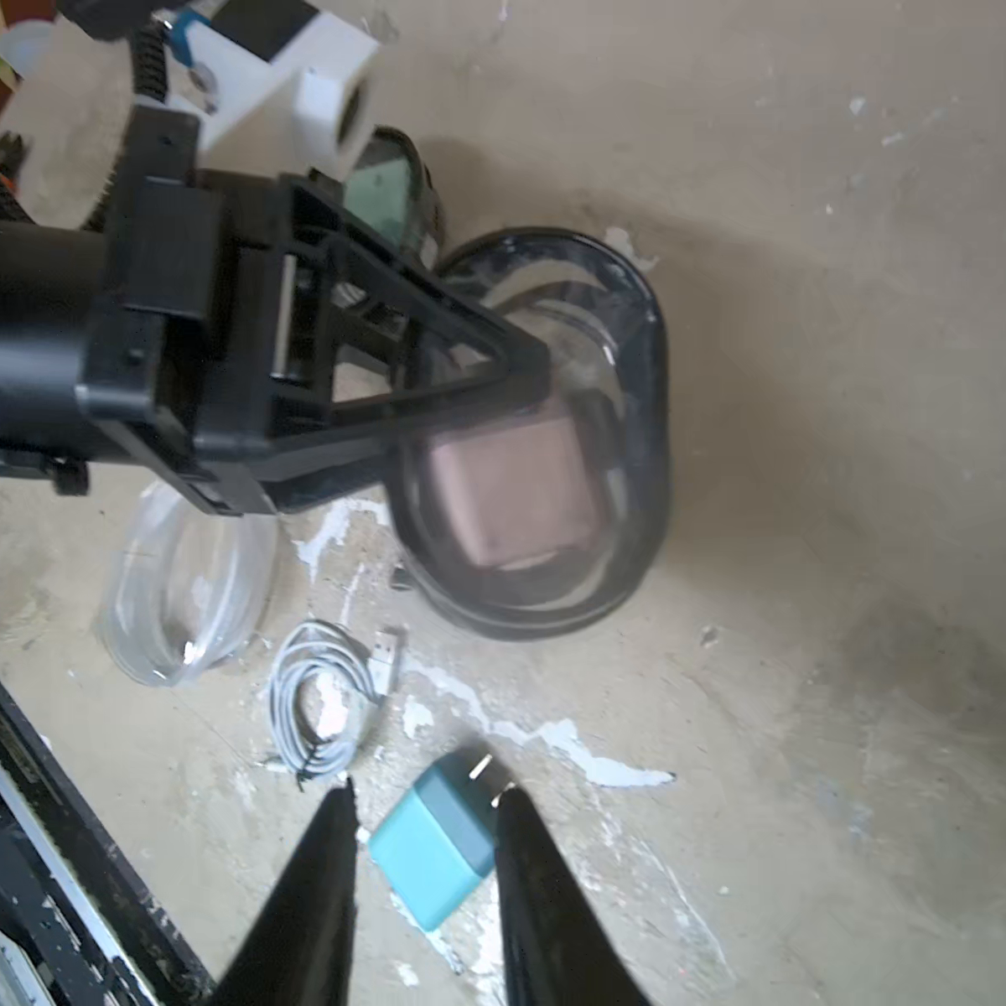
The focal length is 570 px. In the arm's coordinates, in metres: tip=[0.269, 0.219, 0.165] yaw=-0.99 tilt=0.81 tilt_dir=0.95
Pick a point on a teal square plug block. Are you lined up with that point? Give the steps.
Teal square plug block: pixel (436, 858)
Going straight down, the gripper lands at: (553, 735)
Offset right in the image ≈ -0.044 m
Offset up in the image ≈ -0.041 m
Image right, in the arm's axes = (cos(yaw), sin(yaw)) = (cos(-0.99), sin(-0.99)) = (0.549, -0.836)
Image up, in the arm's axes = (-sin(yaw), cos(yaw)) = (0.836, 0.549)
Move = offset right × image right + offset up × image up = -0.044 × (0.549, -0.836) + (-0.041) × (0.836, 0.549) = (-0.058, 0.014) m
Goal = tip + move = (0.269, 0.219) + (-0.058, 0.014) = (0.211, 0.233) m
Length of the move = √((-0.058)² + 0.014²) = 0.060 m
Lined up (within 0.02 m)? 0.060 ≥ 0.02, so no
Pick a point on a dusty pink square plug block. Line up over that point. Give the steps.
Dusty pink square plug block: pixel (508, 497)
Going straight down, the gripper lands at: (553, 735)
Offset right in the image ≈ 0.006 m, ignoring height (the point only appears left of the landing spot because of the viewpoint)
Offset up in the image ≈ 0.065 m
Image right, in the arm's axes = (cos(yaw), sin(yaw)) = (cos(-0.99), sin(-0.99)) = (0.549, -0.836)
Image up, in the arm's axes = (-sin(yaw), cos(yaw)) = (0.836, 0.549)
Move = offset right × image right + offset up × image up = 0.006 × (0.549, -0.836) + 0.065 × (0.836, 0.549) = (0.058, 0.031) m
Goal = tip + move = (0.269, 0.219) + (0.058, 0.031) = (0.327, 0.250) m
Length of the move = √(0.058² + 0.031²) = 0.066 m
Lined up before moving (within 0.02 m)? 0.066 ≥ 0.02, so no
